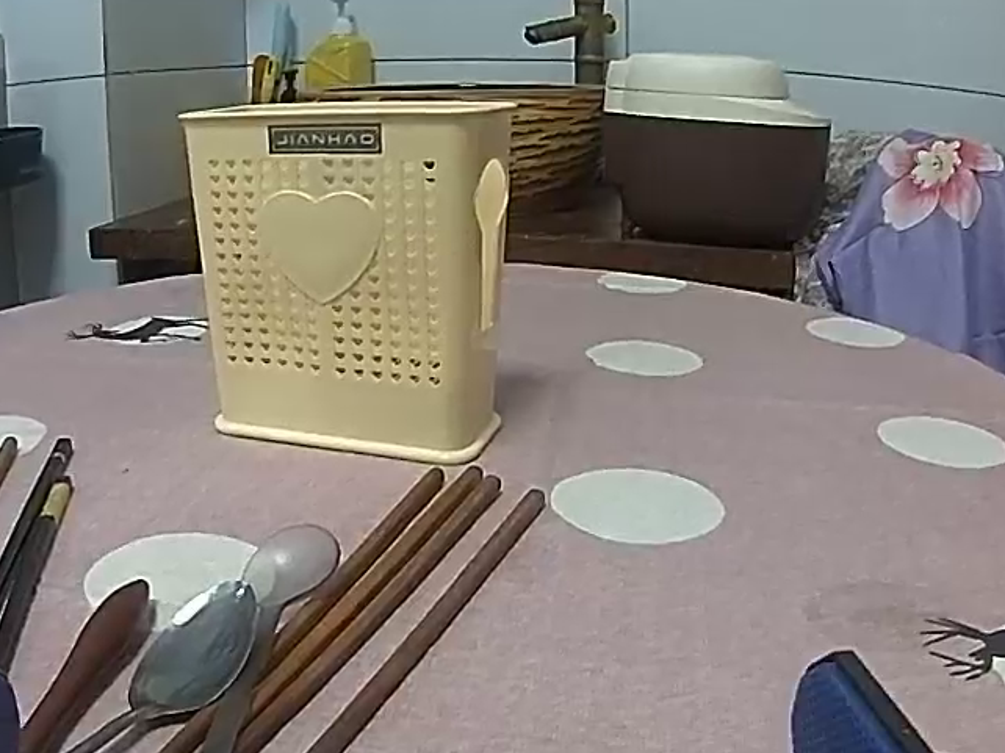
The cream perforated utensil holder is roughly 13.6 centimetres across.
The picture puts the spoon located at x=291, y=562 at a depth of 31.8 centimetres.
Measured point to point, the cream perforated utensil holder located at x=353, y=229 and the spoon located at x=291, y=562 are 15.6 centimetres apart.
